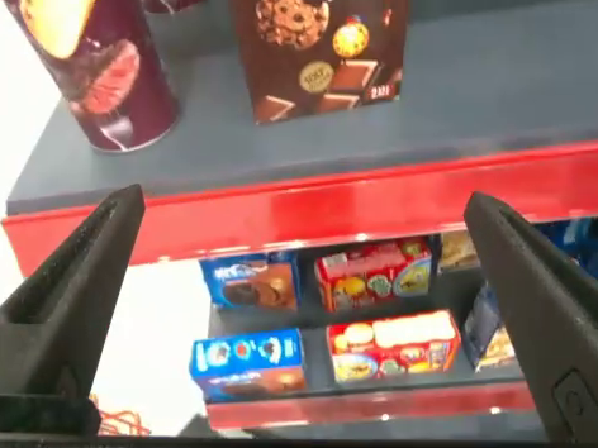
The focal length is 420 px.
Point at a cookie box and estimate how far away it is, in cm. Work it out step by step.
Position in the image: (322, 51)
Endpoints: (241, 58), (403, 58)
Size in the image = 403 - 241 = 162 px
Actual size ≈ 8.8 cm
Distance from the camera = focal length * actual size / size in the image = 420 * 8.8 / 162 = 22.8 cm
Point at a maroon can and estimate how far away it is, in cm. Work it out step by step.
Position in the image: (100, 63)
Endpoints: (55, 81), (147, 25)
Size in the image = sqrt((147 - 55)^2 + (81 - 25)^2) = 108 px
Actual size ≈ 5.7 cm
Distance from the camera = focal length * actual size / size in the image = 420 * 5.7 / 108 = 22.2 cm
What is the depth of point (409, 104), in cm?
24.0
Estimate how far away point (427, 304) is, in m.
0.579
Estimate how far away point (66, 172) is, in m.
0.249
